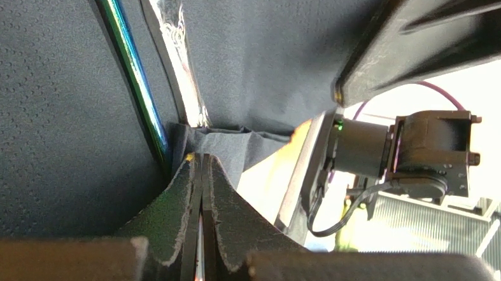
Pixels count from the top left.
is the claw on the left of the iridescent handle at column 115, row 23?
No
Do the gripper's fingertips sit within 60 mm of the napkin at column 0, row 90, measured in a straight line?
No
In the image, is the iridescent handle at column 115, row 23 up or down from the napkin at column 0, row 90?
up
